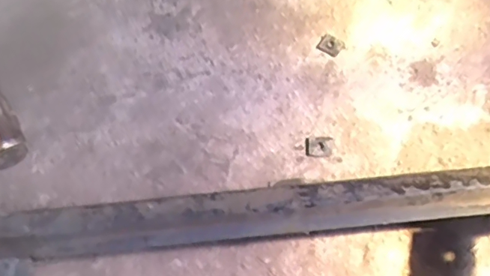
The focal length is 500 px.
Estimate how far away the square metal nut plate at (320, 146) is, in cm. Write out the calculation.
Edge pixels: (305, 149), (331, 149)
Actual size: about 3.8 cm
Size in pixels = 331 - 305 = 26 px
Depth = focal length * actual size / size in pixels = 500 * 3.8 / 26 = 73.1 cm
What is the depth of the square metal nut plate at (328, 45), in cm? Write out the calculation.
Edge pixels: (321, 37), (343, 49)
Actual size: about 4.1 cm
Size in pixels = sqrt((343 - 321)^2 + (49 - 37)^2) = 25 px
Depth = focal length * actual size / size in pixels = 500 * 4.1 / 25 = 82.0 cm
